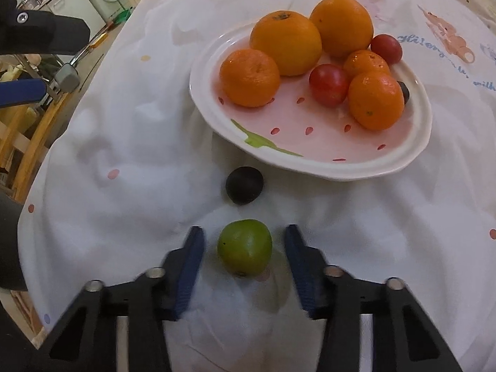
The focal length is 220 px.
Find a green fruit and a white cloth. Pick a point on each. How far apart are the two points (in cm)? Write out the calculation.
Green fruit: pixel (245, 241), depth ≈ 10.0 cm
White cloth: pixel (421, 224), depth ≈ 9.7 cm
Offset in the image plane ≈ 10.8 cm
Depth offset = 10.0 - 9.7 = 0.3 cm
Distance = √(offset in the image plane² + depth offset²) = √(10.8² + 0.3²) = 10.8 cm
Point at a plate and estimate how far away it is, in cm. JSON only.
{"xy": [292, 132], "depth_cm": 14.7}
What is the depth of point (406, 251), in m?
0.09
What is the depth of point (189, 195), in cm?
13.7
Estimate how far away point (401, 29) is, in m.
0.17
